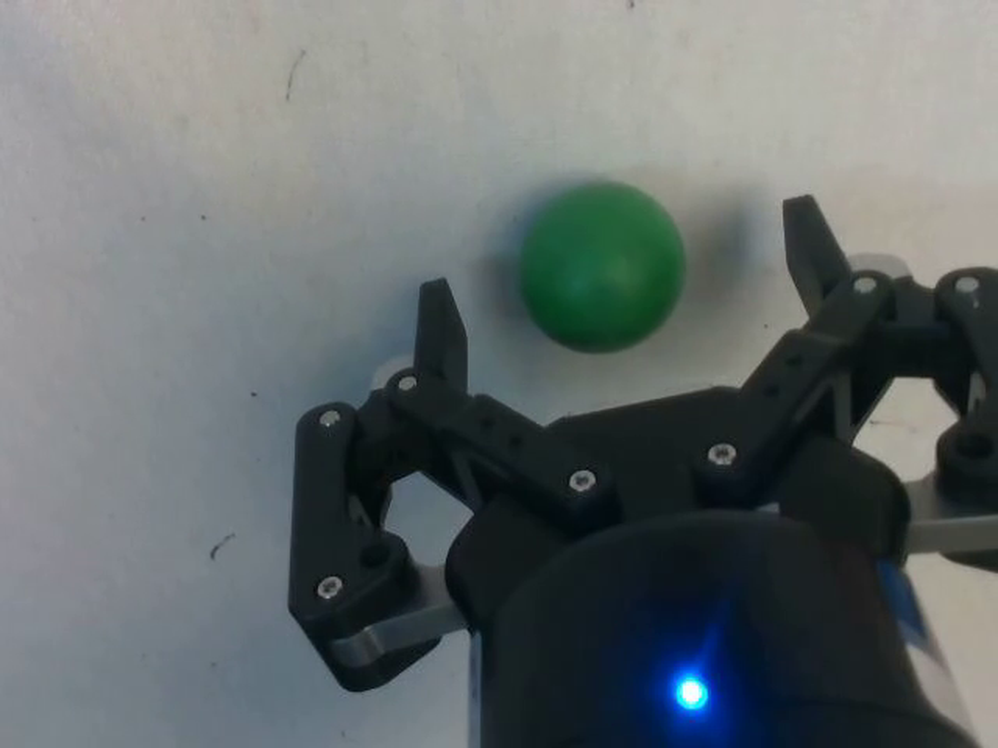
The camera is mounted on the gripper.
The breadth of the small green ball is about 4.0 centimetres.
